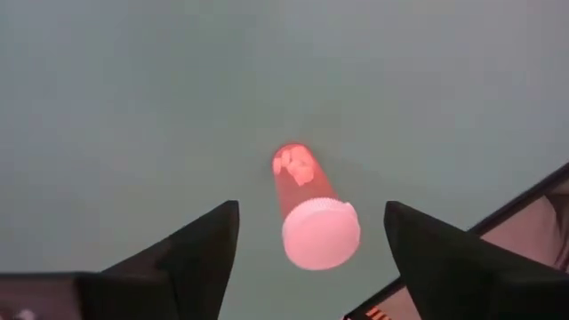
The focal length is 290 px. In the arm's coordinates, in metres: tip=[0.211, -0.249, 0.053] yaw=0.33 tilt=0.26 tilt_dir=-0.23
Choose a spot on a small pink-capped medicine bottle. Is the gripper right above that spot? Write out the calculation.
Small pink-capped medicine bottle: at (313, 218)
Where the gripper would land: (313, 212)
Error right in the picture ≈ -0.006 m
Error up in the picture ≈ 0.011 m (as if seen from straight overhead; perspective puts the point's pixel below the landing spot)
Picture right, in the arm's axes = (cos(yaw), sin(yaw)) = (cos(0.33), sin(0.33)) = (0.946, 0.324)
Picture up, in the arm's axes = (-sin(yaw), cos(yaw)) = (-0.324, 0.946)
Move = error right · picture right + error up · picture up = -0.006 · (0.946, 0.324) + 0.011 · (-0.324, 0.946) = (-0.009, 0.008) m
Goal = tip + move = (0.211, -0.249) + (-0.009, 0.008) = (0.202, -0.241) m
Distance to move = √((-0.009)² + 0.008²) = 0.012 m
Lined up (within 0.02 m)? 0.012 < 0.02, so yes
